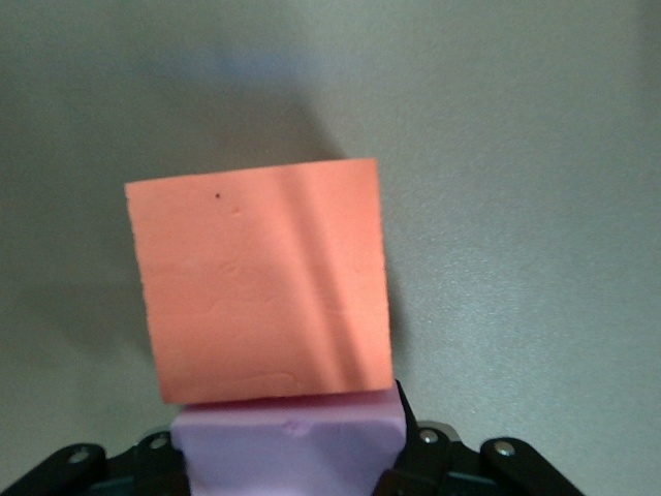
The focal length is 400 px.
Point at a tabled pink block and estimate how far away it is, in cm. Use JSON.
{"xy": [328, 444], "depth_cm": 10.2}
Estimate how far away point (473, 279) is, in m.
0.162
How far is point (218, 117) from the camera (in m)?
0.153
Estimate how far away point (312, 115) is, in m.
0.153
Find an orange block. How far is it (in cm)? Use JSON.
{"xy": [260, 260], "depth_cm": 10.0}
